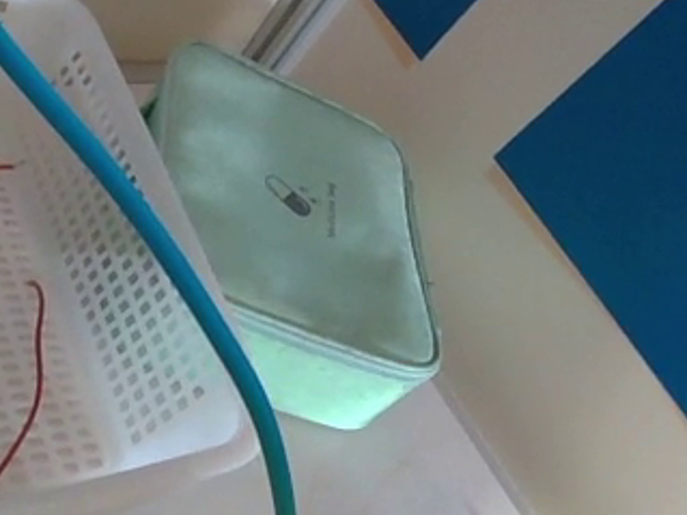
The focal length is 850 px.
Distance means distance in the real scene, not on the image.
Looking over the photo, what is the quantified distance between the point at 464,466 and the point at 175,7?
1.499ft

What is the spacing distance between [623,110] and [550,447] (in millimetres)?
291

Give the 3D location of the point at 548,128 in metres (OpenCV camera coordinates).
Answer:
(0.166, -0.105, 0.707)

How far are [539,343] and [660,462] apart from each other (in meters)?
0.133

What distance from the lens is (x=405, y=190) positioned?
2.279 ft

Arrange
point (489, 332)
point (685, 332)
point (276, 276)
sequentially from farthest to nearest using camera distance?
point (489, 332) → point (685, 332) → point (276, 276)

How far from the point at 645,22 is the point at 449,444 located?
1.166ft

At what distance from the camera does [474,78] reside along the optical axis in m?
0.740

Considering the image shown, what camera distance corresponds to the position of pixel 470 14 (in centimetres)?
73.3

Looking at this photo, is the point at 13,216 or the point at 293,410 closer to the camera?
the point at 13,216

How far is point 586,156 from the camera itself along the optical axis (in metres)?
0.693

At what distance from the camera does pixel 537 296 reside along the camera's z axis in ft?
2.417

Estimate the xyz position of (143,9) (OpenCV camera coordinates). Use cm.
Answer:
(-17.0, -21.0, 70.9)

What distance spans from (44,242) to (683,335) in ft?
1.568

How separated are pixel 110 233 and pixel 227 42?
371 millimetres

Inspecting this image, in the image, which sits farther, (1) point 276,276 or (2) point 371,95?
(2) point 371,95

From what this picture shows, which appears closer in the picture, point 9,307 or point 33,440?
point 33,440

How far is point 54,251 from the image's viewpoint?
1.755 feet

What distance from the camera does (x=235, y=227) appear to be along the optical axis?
0.546 metres

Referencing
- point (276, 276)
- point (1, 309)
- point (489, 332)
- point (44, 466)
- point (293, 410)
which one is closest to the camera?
point (44, 466)

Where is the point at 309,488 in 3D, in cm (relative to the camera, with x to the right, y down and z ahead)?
(-2.4, 15.6, 56.9)

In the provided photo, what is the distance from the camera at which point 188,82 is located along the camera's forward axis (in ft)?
1.967

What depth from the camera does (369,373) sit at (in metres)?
0.556
